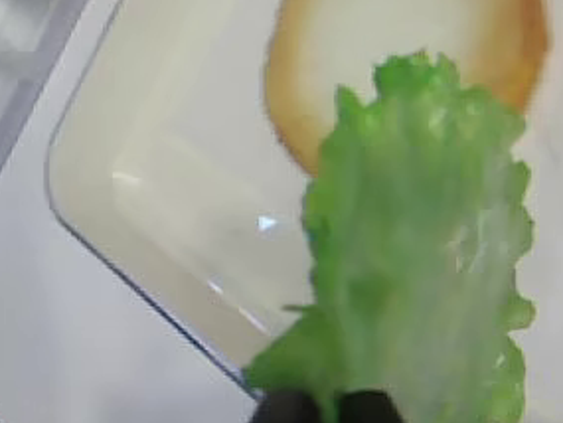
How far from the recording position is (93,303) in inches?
15.24

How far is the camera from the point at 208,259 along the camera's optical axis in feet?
1.16

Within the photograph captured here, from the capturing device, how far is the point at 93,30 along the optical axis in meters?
0.42

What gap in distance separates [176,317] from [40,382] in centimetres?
9.9

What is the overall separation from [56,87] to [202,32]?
0.08 m

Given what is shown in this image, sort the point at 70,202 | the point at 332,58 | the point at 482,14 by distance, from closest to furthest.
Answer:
the point at 482,14 < the point at 332,58 < the point at 70,202

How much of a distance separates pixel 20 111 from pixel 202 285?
0.14m

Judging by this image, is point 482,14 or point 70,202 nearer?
point 482,14

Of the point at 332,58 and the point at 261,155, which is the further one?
the point at 261,155

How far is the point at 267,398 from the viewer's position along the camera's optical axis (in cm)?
11.6

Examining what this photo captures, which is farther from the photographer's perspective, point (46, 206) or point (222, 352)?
point (46, 206)

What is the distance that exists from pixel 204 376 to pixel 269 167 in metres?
0.08

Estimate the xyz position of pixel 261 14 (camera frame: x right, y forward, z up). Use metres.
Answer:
(-0.007, 0.362, 0.073)

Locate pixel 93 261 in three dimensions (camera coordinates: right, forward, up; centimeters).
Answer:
(-7.5, 39.1, -2.0)

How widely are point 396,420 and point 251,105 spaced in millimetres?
257

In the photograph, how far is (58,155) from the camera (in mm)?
378

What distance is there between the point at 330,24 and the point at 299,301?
0.304 ft

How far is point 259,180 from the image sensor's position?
13.65 inches

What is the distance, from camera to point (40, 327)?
15.87 inches

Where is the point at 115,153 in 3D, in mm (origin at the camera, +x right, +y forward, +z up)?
(-66, 390, 23)

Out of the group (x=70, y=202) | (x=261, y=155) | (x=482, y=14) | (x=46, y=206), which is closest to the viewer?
(x=482, y=14)

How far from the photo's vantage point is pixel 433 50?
293 millimetres

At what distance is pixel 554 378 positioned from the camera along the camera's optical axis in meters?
0.27
